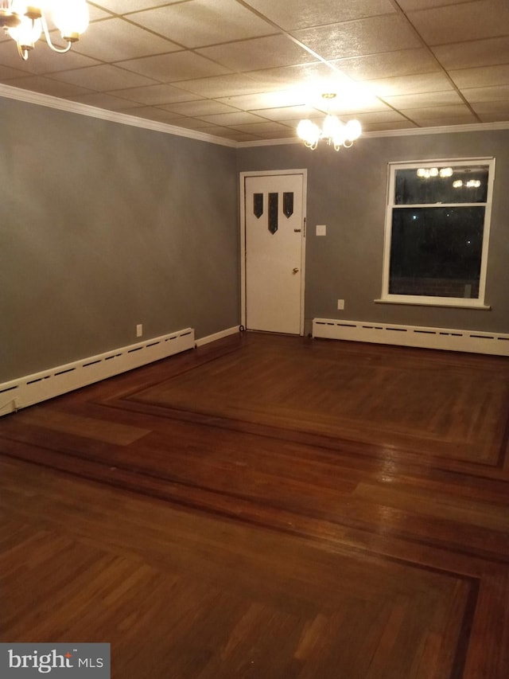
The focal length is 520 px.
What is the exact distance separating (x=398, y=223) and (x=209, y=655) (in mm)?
5349

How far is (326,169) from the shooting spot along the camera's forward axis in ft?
20.7

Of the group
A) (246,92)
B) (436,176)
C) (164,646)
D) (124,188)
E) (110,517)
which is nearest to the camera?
(164,646)

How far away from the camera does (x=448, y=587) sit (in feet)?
7.08

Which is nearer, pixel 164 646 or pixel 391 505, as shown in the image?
pixel 164 646

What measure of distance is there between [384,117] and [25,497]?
447cm

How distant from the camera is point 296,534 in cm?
253

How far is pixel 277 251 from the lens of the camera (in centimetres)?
680

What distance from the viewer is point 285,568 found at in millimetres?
2271

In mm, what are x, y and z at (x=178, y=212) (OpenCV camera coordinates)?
(-837, -1402, 5773)

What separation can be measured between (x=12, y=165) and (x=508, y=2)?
3.36m

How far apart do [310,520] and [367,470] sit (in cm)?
69

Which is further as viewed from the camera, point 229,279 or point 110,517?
point 229,279

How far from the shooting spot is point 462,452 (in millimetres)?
3422

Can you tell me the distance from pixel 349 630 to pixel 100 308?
12.2 ft

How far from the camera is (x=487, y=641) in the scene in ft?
6.16

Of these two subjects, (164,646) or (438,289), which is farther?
(438,289)

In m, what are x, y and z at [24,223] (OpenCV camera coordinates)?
(-1.79, -0.90, 4.07)

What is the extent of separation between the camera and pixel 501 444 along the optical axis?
353 centimetres

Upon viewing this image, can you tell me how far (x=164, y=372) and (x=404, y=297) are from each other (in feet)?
9.89

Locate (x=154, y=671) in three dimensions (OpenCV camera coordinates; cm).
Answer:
(-33, 110, 174)

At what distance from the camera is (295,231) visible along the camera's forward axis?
6637 millimetres

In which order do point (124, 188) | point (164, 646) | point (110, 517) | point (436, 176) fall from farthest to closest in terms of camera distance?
point (436, 176) > point (124, 188) > point (110, 517) > point (164, 646)
